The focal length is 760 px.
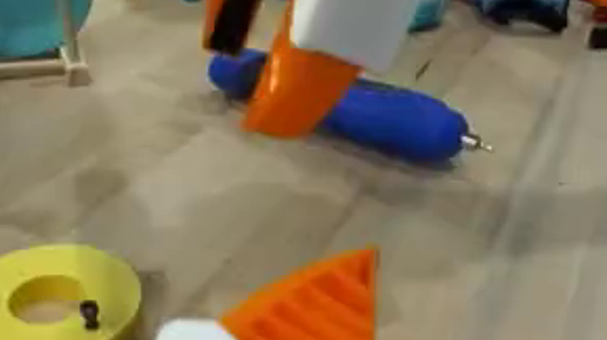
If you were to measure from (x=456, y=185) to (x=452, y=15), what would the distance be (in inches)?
13.55

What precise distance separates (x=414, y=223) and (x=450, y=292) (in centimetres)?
6.8

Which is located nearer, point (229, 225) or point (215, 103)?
point (229, 225)

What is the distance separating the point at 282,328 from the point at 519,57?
2.098ft

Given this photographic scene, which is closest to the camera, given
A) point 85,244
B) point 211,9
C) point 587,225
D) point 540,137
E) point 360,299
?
point 360,299

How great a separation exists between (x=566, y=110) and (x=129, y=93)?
363 millimetres

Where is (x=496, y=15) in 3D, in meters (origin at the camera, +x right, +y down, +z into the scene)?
(0.206, -0.163, 0.813)

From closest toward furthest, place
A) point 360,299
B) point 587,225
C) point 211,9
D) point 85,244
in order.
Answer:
point 360,299, point 211,9, point 85,244, point 587,225

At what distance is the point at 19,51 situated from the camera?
0.64m

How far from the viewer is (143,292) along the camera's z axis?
41.8 cm

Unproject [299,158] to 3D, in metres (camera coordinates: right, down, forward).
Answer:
(-0.002, -0.008, 0.550)

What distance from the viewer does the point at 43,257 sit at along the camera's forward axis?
41.3 centimetres

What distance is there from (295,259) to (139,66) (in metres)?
0.28

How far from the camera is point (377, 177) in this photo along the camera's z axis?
535 mm

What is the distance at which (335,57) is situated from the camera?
24.4 cm

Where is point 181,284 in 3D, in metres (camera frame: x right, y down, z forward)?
(-0.067, 0.064, 0.425)

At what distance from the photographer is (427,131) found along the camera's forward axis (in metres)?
0.53

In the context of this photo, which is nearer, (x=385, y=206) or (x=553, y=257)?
(x=553, y=257)

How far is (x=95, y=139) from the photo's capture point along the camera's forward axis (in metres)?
0.55

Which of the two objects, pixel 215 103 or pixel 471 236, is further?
pixel 215 103

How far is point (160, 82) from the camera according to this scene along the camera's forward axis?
0.64 m

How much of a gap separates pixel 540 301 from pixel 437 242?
0.245ft

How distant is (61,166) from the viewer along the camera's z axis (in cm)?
52.1
